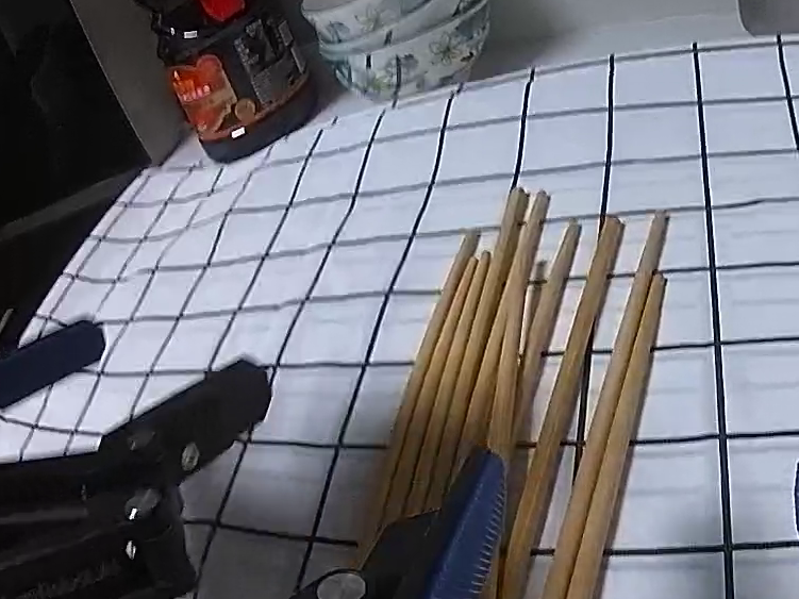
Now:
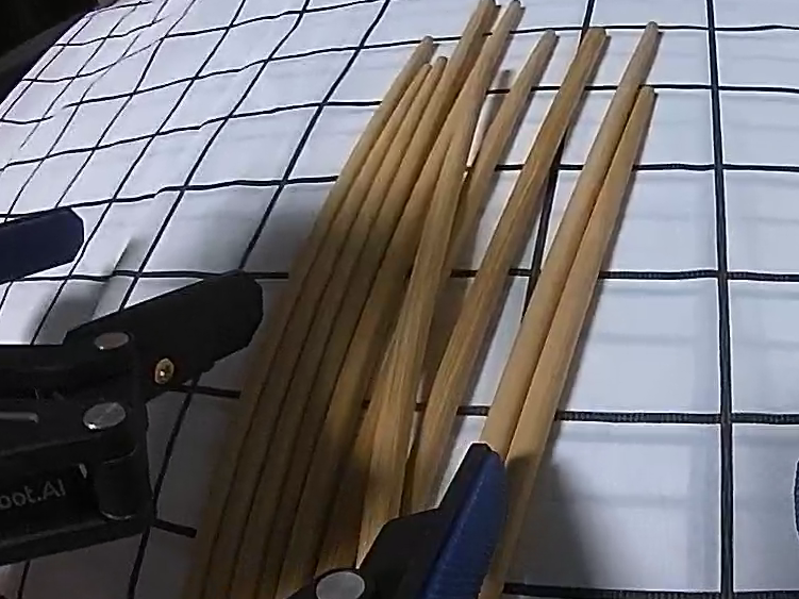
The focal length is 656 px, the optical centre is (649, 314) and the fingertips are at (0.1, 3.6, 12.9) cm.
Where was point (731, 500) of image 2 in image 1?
out of view
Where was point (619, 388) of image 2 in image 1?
[649, 529]
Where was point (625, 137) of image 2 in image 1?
[643, 319]
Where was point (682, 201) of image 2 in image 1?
[690, 376]
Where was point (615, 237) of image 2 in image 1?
[640, 410]
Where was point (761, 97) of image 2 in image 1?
[751, 273]
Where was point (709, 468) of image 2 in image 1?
[717, 584]
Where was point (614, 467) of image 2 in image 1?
[646, 587]
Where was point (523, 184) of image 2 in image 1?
[565, 368]
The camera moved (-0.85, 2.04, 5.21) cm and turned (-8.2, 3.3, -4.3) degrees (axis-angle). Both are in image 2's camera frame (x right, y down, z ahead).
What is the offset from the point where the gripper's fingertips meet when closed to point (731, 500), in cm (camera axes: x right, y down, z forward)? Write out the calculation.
In image 1: out of view, so can't triangulate
Depth ≈ 13.0 cm
Right of the camera = (x − centre x) × depth ÷ focal length = (731 − 649) × 13.0 ÷ 656 = 1.6 cm
Down from the camera = (y − centre y) × depth ÷ focal length = (500 − 314) × 13.0 ÷ 656 = 3.7 cm
From the fingertips = (right, down, depth) − fingertips = (1.6, 3.7, 13.0) − (0.1, 3.6, 12.9) = (1.5, 0.1, 0.1) cm
Between the fingers? yes
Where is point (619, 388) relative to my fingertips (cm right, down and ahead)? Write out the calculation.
In image 1: (649, 529)
Lens distortion: too large to triangulate
Depth ≈ 14.6 cm
Right of the camera = (x − centre x) × depth ÷ focal length = (619 − 649) × 14.6 ÷ 656 = -0.7 cm
Down from the camera = (y − centre y) × depth ÷ focal length = (388 − 314) × 14.6 ÷ 656 = 1.6 cm
From the fingertips = (right, down, depth) − fingertips = (-0.7, 1.6, 14.6) − (0.1, 3.6, 12.9) = (-0.8, -2.0, 1.7) cm
Between the fingers? no
